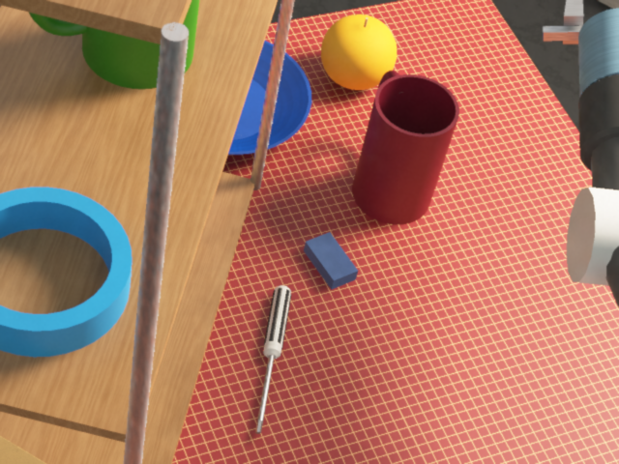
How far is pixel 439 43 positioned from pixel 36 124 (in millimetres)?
613

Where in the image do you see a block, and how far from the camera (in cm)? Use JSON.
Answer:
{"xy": [330, 260], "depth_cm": 118.1}

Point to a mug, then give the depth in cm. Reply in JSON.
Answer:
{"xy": [399, 155], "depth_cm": 116.5}

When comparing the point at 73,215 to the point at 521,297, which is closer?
the point at 73,215

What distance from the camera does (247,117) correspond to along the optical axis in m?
1.28

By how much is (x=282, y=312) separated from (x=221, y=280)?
2.32 inches

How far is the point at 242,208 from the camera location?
3.963 feet

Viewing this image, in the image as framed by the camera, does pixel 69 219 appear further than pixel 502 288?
No

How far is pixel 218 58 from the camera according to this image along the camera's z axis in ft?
2.99

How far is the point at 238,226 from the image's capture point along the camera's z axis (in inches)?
47.05

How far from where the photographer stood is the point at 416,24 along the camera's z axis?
1.40m

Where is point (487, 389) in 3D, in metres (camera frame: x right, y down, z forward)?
(0.142, 0.125, 1.138)

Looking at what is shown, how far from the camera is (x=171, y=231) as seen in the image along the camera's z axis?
81.9 cm

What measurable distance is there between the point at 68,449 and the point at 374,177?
0.34 metres

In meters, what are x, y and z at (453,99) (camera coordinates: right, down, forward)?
(0.118, -0.109, 1.177)

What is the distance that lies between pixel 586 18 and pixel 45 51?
65.89 inches

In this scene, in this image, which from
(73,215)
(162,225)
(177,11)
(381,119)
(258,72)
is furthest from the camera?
(258,72)

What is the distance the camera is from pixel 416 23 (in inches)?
54.99

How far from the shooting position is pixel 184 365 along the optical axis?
1101 millimetres
